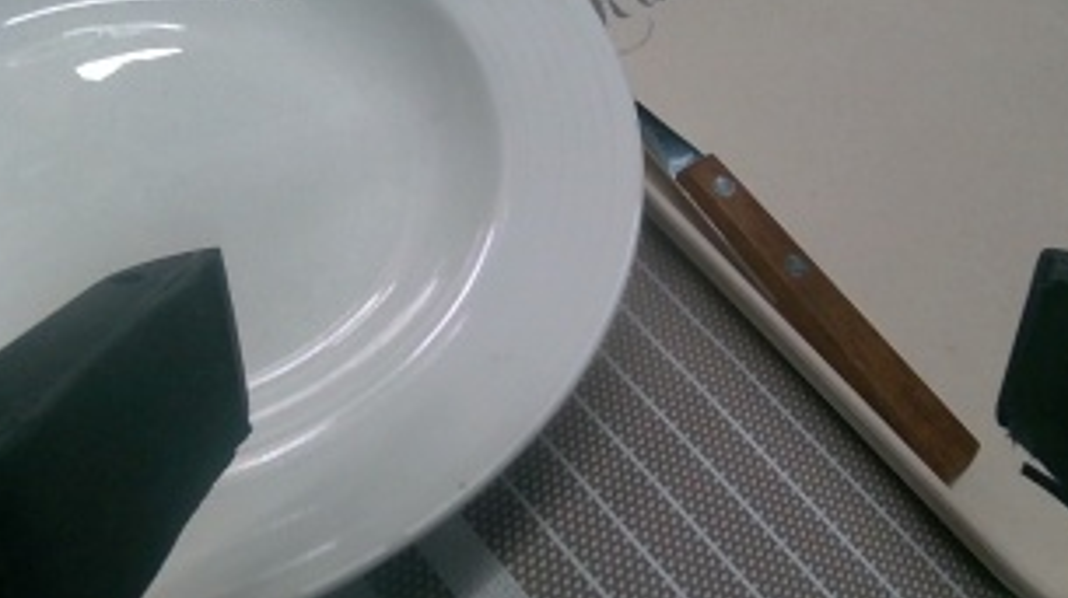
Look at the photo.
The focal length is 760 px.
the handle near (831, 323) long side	9.8 centimetres.
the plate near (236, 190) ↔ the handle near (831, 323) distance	14.3 centimetres.
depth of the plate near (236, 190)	17.5 centimetres.
